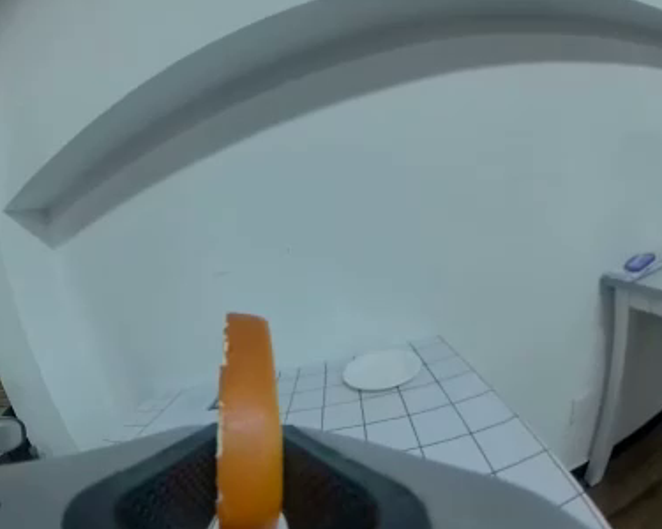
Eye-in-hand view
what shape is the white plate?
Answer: round and flat
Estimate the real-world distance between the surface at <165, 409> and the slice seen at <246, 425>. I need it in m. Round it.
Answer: Around 0.65 m.
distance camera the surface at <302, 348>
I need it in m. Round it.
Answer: Around 0.62 m.
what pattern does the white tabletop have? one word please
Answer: grid
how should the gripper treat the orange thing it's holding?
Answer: keep a gentle, steady grip so it doesn't get squashed or slip out.
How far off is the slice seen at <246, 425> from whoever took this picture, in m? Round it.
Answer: Around 0.08 m.
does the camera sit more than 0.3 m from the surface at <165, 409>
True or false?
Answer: True.
